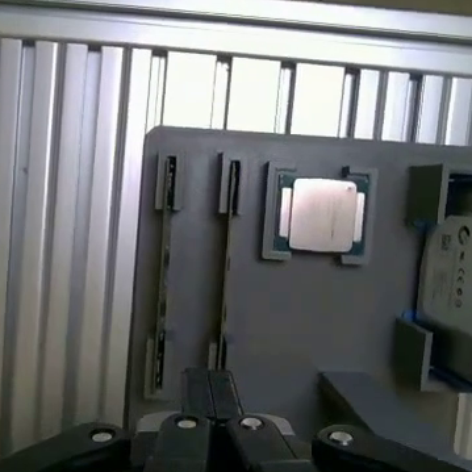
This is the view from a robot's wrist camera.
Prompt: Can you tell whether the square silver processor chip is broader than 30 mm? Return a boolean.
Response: true

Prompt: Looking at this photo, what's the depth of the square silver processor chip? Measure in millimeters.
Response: 301 mm

